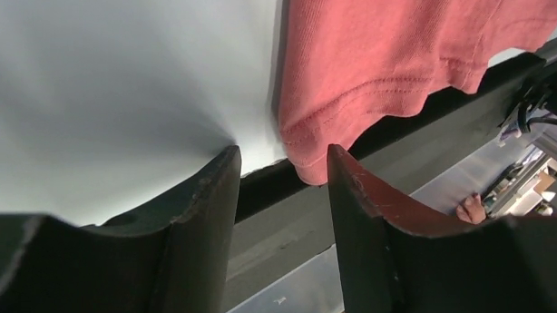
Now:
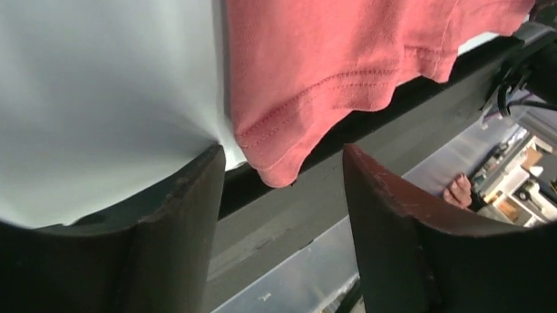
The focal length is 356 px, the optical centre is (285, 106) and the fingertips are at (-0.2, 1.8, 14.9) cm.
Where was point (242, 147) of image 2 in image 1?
[286, 143]
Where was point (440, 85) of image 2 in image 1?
[468, 97]
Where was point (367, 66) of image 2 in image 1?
[403, 74]
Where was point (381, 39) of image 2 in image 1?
[419, 48]
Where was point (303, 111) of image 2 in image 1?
[342, 113]
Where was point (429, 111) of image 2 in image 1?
[449, 125]
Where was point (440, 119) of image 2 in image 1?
[460, 133]
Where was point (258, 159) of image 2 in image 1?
[300, 155]
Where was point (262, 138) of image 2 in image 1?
[304, 136]
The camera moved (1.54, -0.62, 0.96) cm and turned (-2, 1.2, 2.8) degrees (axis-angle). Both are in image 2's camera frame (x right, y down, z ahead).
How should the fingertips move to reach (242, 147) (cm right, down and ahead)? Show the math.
Same point in image 1: (286, 143)
Lens distortion: small
With the camera's turn undone = (286, 143) rotated by (2, -1.2, -2.8) degrees = (280, 131)
Parallax in x = 280 - 242 = 38 px
Pixels from centre = 280 - 285 = -5 px
Depth = (focal length · move right - pixels from centre · move ahead) / parallax = (356 · 1.54 - (-5) · 0.96) / 38 = (548.24 - (-4.8)) / 38 = 553.04 / 38 = 14.6 cm
Right of the camera = (x - centre x) · depth / focal length = (242 - 285) · 14.6 / 356 = -1.8 cm
Down from the camera = (y - centre y) · depth / focal length = (147 - 106) · 14.6 / 356 = 1.7 cm
From the fingertips = (right, down, depth) - fingertips = (-1.8, 1.7, 14.6) - (-0.2, 1.8, 14.9) = (-1.6, -0.1, -0.3) cm
Between the fingers? yes
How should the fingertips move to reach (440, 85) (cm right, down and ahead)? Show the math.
Same point in image 1: (468, 97)
Lens distortion: too large to triangulate
Estimated depth ≈ 29.2 cm
Right of the camera = (x - centre x) · depth / focal length = (440 - 285) · 29.2 / 356 = 12.7 cm
Down from the camera = (y - centre y) · depth / focal length = (85 - 106) · 29.2 / 356 = -1.7 cm
From the fingertips = (right, down, depth) - fingertips = (12.7, -1.7, 29.2) - (-0.2, 1.8, 14.9) = (12.9, -3.5, 14.3) cm
Between the fingers? no
